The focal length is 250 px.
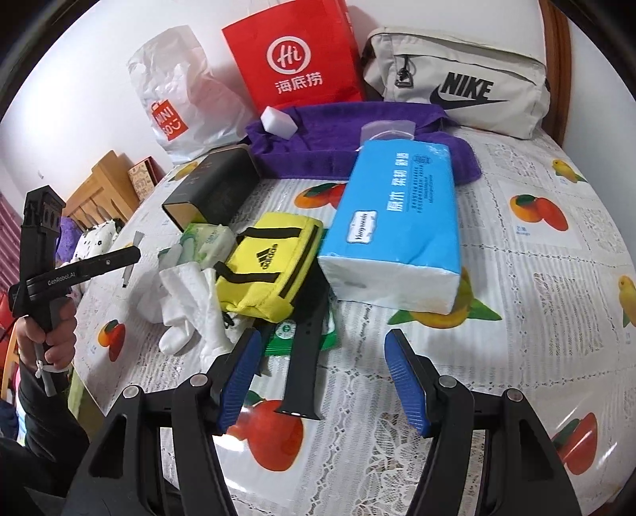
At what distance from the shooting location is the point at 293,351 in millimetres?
165

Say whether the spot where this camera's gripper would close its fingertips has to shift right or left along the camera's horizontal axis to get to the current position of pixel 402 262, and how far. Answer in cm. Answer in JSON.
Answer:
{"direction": "right", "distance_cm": 4.3}

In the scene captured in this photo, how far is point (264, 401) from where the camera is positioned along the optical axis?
154mm

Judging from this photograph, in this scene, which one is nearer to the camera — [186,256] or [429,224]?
[429,224]

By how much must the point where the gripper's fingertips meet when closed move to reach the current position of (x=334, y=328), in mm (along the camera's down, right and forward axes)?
(4, 7, 39)

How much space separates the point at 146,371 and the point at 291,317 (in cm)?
17.2

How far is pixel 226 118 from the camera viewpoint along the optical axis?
16.42 inches

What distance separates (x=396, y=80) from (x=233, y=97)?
338mm

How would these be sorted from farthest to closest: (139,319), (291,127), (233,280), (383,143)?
(291,127) → (139,319) → (383,143) → (233,280)

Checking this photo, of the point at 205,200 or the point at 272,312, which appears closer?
the point at 272,312

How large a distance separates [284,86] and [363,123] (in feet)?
0.61

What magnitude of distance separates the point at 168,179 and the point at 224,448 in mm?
570

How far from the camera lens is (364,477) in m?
0.11

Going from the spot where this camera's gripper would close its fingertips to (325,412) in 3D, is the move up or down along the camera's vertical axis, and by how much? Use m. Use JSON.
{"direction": "down", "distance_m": 0.058}

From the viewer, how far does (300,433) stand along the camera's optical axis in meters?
0.14

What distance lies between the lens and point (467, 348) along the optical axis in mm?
142

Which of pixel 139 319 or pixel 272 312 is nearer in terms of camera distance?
pixel 272 312

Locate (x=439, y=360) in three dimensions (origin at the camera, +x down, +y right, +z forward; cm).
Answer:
(6.0, 7.8, 14.3)

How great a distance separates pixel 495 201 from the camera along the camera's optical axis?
8.22 inches

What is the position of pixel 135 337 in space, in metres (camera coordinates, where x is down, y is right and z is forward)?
(0.079, -0.219, 0.216)

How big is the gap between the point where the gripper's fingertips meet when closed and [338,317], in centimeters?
5.3

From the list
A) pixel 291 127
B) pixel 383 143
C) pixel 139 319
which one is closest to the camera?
pixel 383 143

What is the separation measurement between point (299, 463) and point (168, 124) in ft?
1.98

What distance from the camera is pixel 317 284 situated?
18.9 cm

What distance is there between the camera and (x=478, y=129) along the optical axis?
0.31 metres

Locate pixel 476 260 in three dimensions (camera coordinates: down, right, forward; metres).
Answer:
(-0.008, 0.130, 0.179)

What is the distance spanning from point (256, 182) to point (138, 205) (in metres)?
0.86
